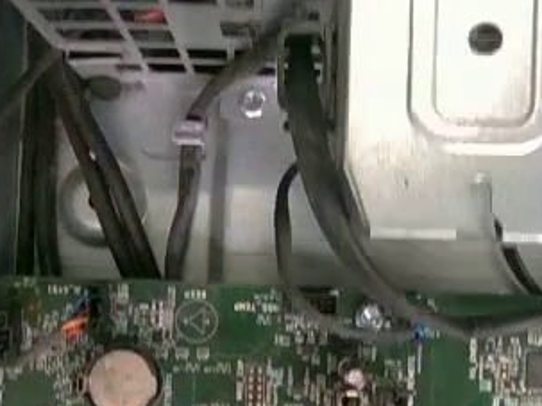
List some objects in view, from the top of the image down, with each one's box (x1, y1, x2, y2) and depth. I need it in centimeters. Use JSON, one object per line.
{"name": "black cable", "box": [165, 27, 281, 281], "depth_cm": 18.9}
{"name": "black cable", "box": [50, 66, 161, 279], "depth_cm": 21.0}
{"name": "black cable", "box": [48, 66, 141, 277], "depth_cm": 21.8}
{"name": "black cable", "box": [32, 86, 63, 277], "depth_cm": 22.2}
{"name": "silver screw", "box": [240, 88, 267, 120], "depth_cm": 21.7}
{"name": "silver screw", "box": [354, 302, 385, 331], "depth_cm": 20.6}

